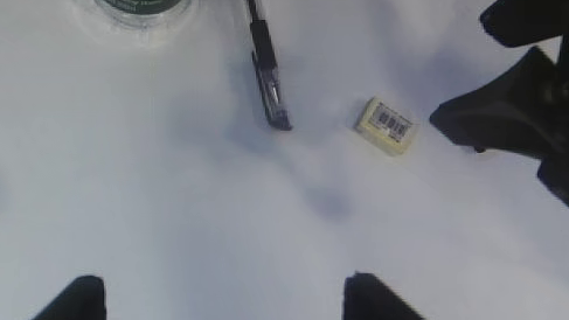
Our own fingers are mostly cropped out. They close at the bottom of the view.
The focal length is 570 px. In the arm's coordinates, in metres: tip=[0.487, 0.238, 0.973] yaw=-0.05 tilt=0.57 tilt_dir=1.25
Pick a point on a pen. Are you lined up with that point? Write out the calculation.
Pen: at (263, 55)
Spot straight below the gripper: (157, 285)
Gap right in the picture ≈ 0.058 m
Gap up in the picture ≈ 0.134 m
Picture right, in the arm's axes = (cos(yaw), sin(yaw)) = (cos(-0.05), sin(-0.05)) = (0.999, -0.050)
Picture up, in the arm's axes = (-sin(yaw), cos(yaw)) = (0.050, 0.999)
Move = gap right × picture right + gap up × picture up = 0.058 × (0.999, -0.050) + 0.134 × (0.050, 0.999) = (0.065, 0.131) m
New position = tip + move = (0.487, 0.238) + (0.065, 0.131) = (0.552, 0.369) m
Distance to move = √(0.065² + 0.131²) = 0.146 m
Lined up (within 0.02 m)? 0.146 ≥ 0.02, so no
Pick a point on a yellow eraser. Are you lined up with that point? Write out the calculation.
Yellow eraser: at (384, 127)
Spot straight below the gripper: (157, 285)
Gap right in the picture ≈ 0.132 m
Gap up in the picture ≈ 0.093 m
Picture right, in the arm's axes = (cos(yaw), sin(yaw)) = (cos(-0.05), sin(-0.05)) = (0.999, -0.050)
Picture up, in the arm's axes = (-sin(yaw), cos(yaw)) = (0.050, 0.999)
Move = gap right × picture right + gap up × picture up = 0.132 × (0.999, -0.050) + 0.093 × (0.050, 0.999) = (0.137, 0.086) m
New position = tip + move = (0.487, 0.238) + (0.137, 0.086) = (0.624, 0.324) m
Distance to move = √(0.137² + 0.086²) = 0.162 m
Lined up (within 0.02 m)? 0.162 ≥ 0.02, so no
